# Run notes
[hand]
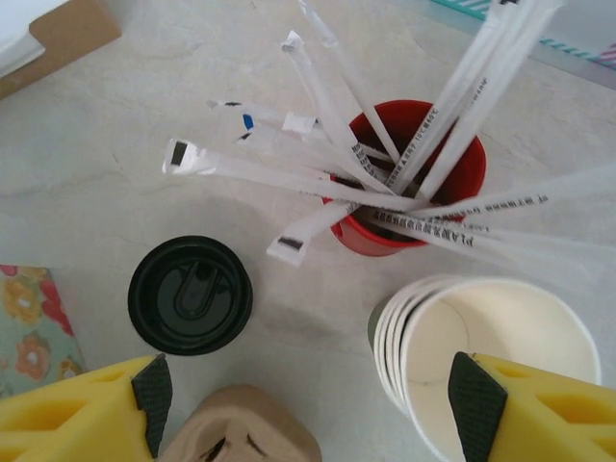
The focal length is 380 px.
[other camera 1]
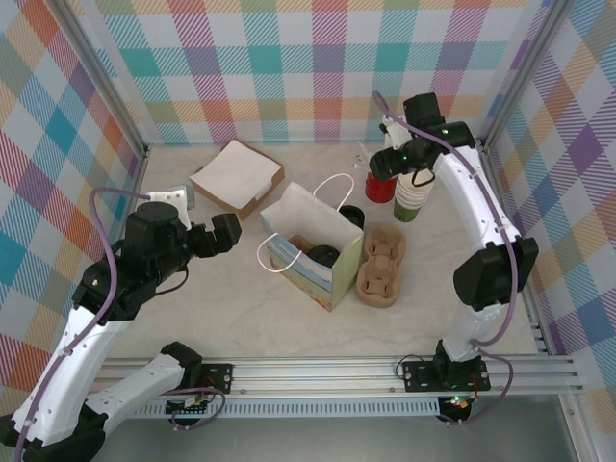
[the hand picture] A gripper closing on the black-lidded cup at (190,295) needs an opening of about 9.2 centimetres.
